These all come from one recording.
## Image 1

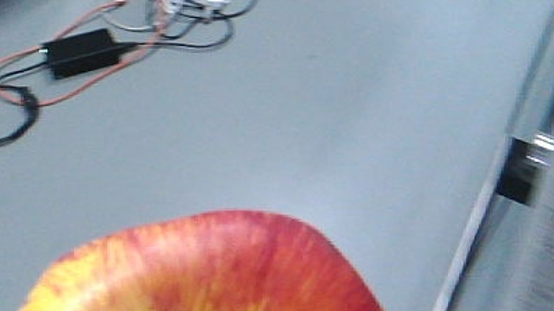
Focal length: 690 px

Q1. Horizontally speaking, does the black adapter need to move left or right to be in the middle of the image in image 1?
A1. Right

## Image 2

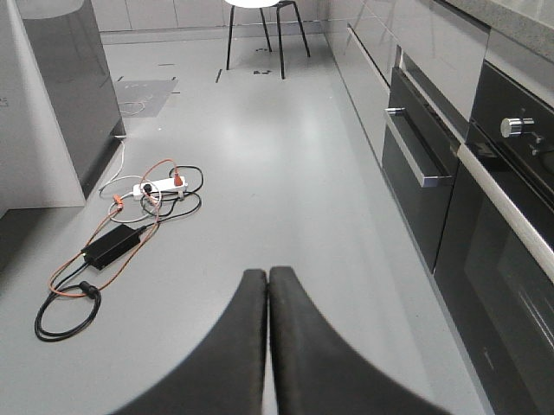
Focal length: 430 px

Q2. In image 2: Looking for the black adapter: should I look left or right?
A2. Left

